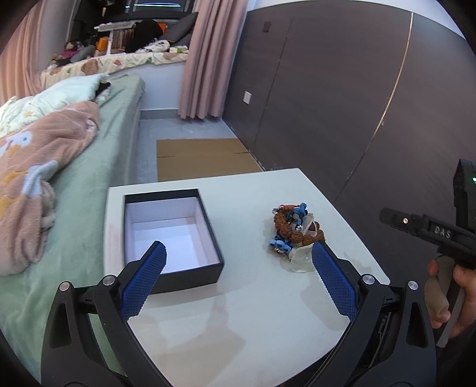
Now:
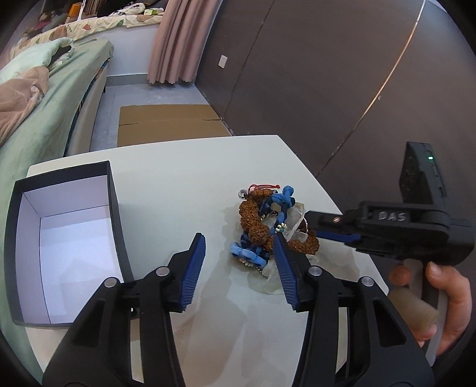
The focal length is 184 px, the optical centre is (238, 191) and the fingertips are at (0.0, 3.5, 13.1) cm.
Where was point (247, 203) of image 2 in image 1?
[278, 214]
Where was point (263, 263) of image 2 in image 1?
[289, 249]
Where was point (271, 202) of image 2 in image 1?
[293, 213]
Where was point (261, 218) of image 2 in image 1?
[287, 223]
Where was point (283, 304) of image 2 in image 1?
[303, 279]
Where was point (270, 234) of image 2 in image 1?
[292, 230]
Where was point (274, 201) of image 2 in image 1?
[295, 212]
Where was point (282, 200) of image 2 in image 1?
[299, 211]
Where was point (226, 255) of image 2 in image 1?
[266, 247]
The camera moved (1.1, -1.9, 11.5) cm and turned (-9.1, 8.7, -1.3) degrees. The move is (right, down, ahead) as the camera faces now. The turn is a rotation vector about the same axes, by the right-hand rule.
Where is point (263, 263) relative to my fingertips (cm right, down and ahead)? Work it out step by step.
Same point in image 1: (289, 249)
Lens distortion: small
Corrected for the turn = (289, 249) rotated by (9.1, -8.7, 1.3) degrees = (258, 218)
Shift in y = 218 − 263 = -45 px
Pixels from centre = 218 − 191 = 27 px
Depth = (focal length × move down − pixels from centre × move ahead) / shift = (184 × (-1.9) − 27 × 11.5) / (-45) = (-349.6 − 310.5) / (-45) = -660.1 / (-45) = 14.7 cm
Right of the camera ≈ 2.2 cm
Down from the camera ≈ 6.2 cm
Offset = (right, down, depth) − fingertips = (2.2, 6.2, 14.7) − (0.0, 3.5, 13.1) = (2.2, 2.7, 1.6) cm
Between the fingers? no
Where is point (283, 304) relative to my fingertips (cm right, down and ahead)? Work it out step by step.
Same point in image 1: (303, 279)
Lens distortion: noticeable, but triangulation still works here
Corrected for the turn = (303, 279) rotated by (9.1, -8.7, 1.3) degrees = (269, 244)
Shift in y = 244 − 304 = -60 px
Pixels from centre = 244 − 191 = 53 px
Depth = (focal length × move down − pixels from centre × move ahead) / shift = (184 × (-1.9) − 53 × 11.5) / (-60) = (-349.6 − 609.5) / (-60) = -959.1 / (-60) = 16.0 cm
Right of the camera ≈ 4.7 cm
Down from the camera ≈ 11.8 cm
Offset = (right, down, depth) − fingertips = (4.7, 11.8, 16.0) − (0.0, 3.5, 13.1) = (4.7, 8.3, 2.9) cm
Between the fingers? no
